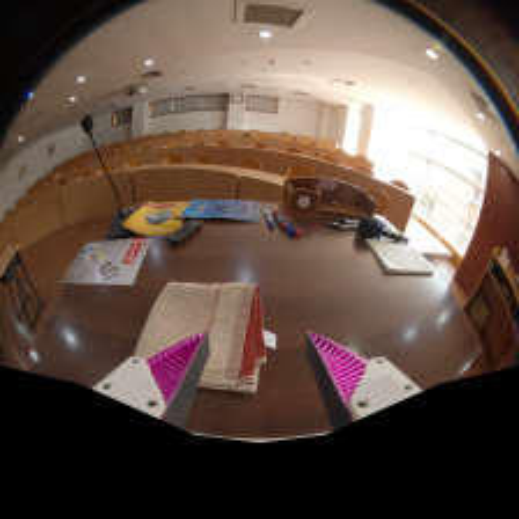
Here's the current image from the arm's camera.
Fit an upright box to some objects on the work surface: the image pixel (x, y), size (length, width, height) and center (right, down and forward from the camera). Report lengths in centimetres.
1. beige folded towel: [230, 313], [19.6, 17.2, 5.7], [-9.0, 11.4, 29.9] cm

